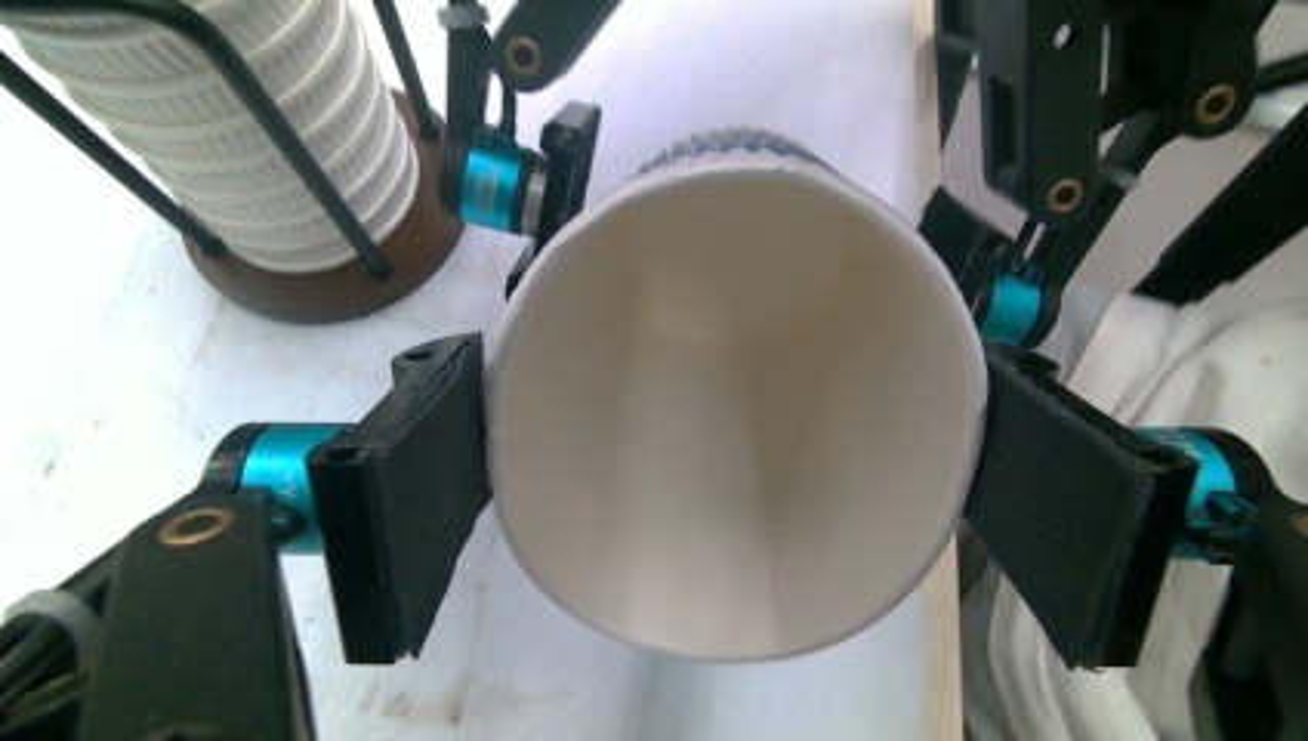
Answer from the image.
[request] narrower than 2 inches, the cup located at (738, 368)?
[reply] No
